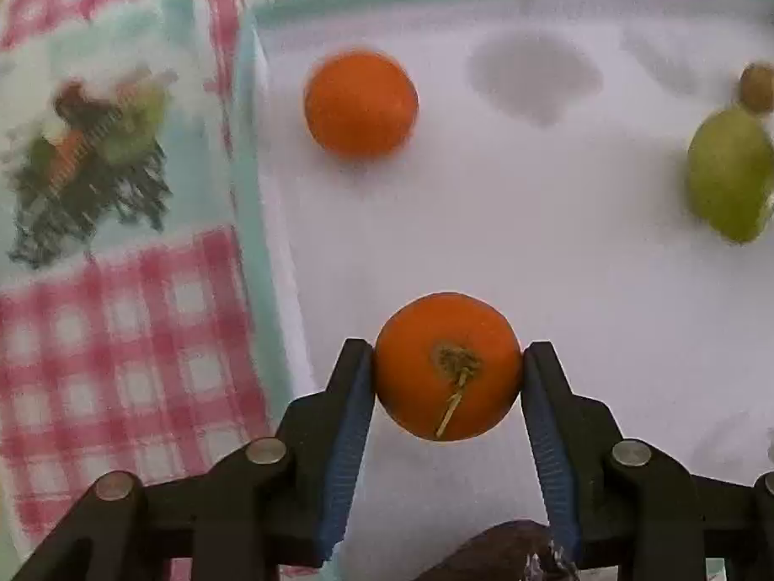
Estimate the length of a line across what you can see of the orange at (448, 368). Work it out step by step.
Physical size ≈ 3.4 cm
Opposite edges: (448, 293), (448, 441)
Apparent size = 441 − 293 = 148 px
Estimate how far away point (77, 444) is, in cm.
13.7
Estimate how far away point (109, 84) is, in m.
0.18
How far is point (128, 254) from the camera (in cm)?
16.3
